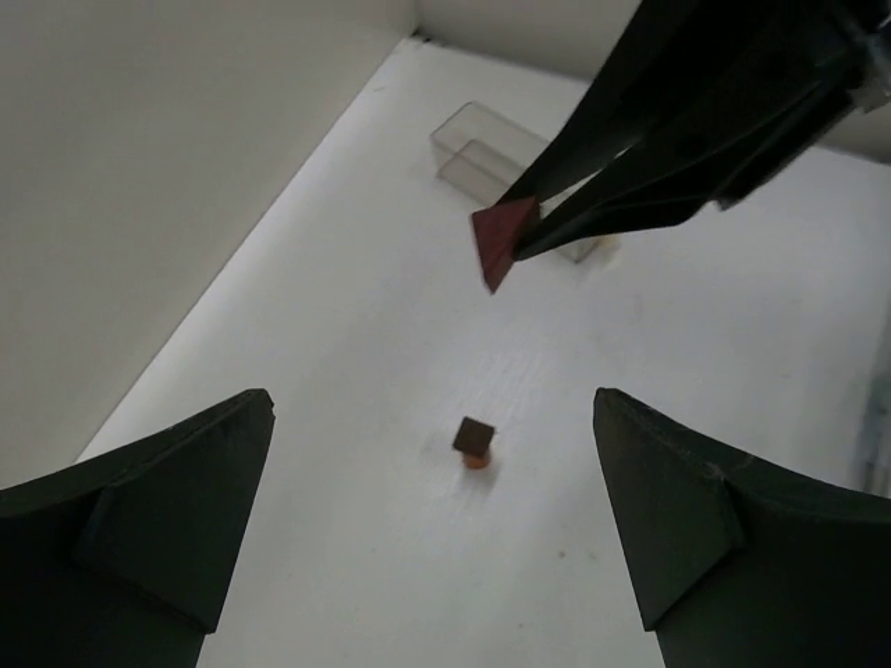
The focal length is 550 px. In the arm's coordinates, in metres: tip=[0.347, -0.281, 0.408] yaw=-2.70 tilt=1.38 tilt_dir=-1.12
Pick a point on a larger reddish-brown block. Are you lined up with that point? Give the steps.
Larger reddish-brown block: pixel (499, 226)
Spot straight below the gripper: (481, 563)
Error right in the image: about 0.024 m
Error up in the image: about 0.083 m
Image right, in the arm's axes = (cos(yaw), sin(yaw)) = (cos(-2.70), sin(-2.70)) = (-0.904, -0.427)
Image up, in the arm's axes = (-sin(yaw), cos(yaw)) = (0.427, -0.904)
Move = error right * image right + error up * image up = 0.024 * (-0.904, -0.427) + 0.083 * (0.427, -0.904) = (0.014, -0.085) m
New position = tip + move = (0.347, -0.281) + (0.014, -0.085) = (0.361, -0.366) m
Distance to move = sqrt(0.014^2 + (-0.085)^2) = 0.086 m
Lined up (within 0.02 m)? 0.086 >= 0.02, so no
